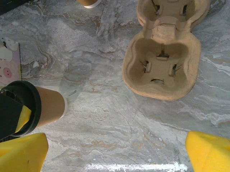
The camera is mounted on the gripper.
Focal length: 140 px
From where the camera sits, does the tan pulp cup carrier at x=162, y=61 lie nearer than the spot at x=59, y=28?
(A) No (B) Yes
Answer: (B)
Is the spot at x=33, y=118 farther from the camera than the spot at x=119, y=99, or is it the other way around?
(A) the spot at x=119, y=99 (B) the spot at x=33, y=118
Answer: (A)
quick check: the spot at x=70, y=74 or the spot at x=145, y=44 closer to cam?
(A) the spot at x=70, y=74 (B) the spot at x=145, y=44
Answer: (B)
